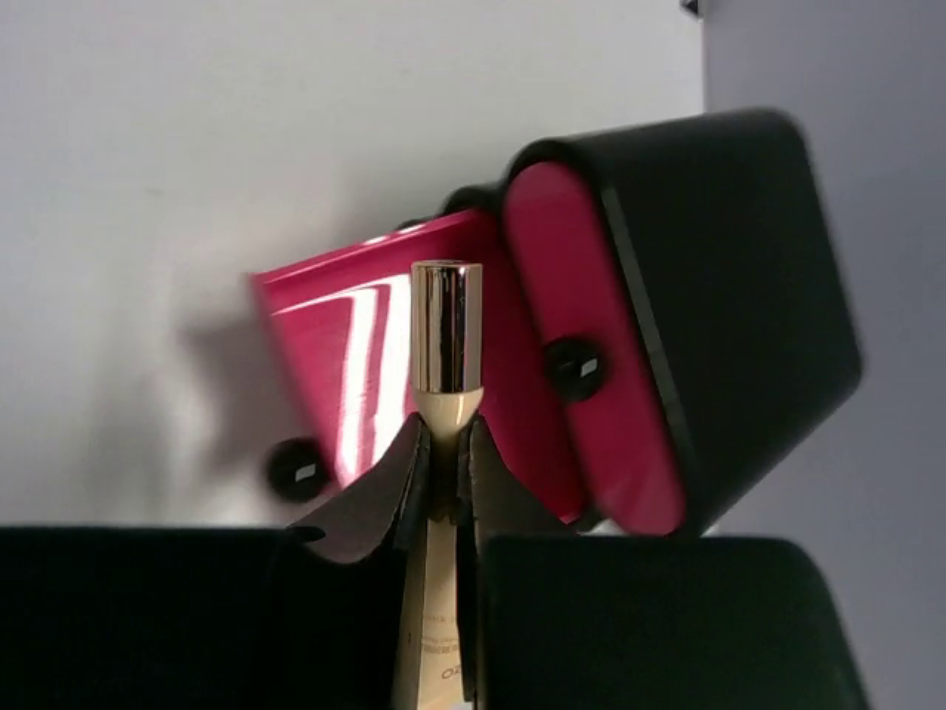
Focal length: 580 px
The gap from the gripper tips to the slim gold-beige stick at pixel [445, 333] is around 25 millimeters.
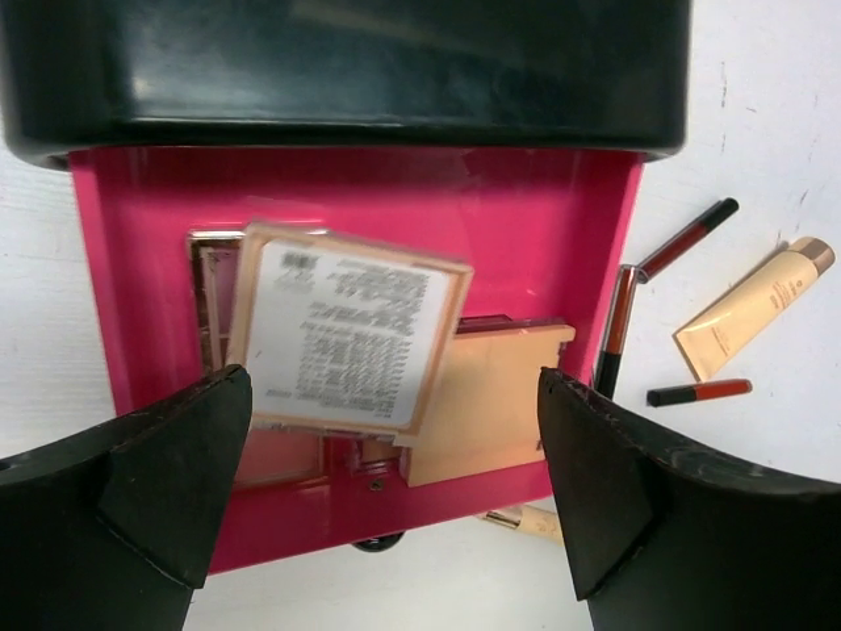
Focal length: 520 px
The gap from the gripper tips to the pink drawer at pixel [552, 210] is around 101 millimeters.
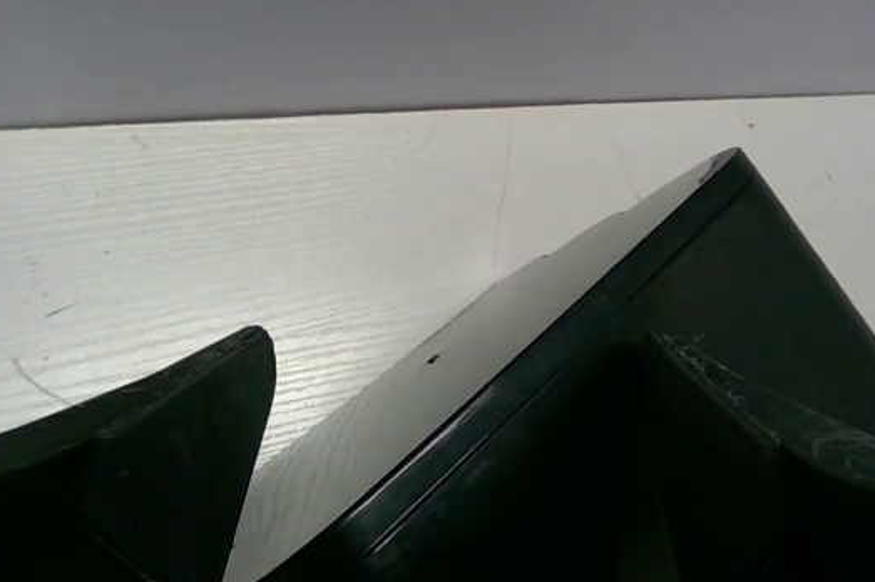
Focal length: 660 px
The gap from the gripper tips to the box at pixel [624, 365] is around 38 millimeters.
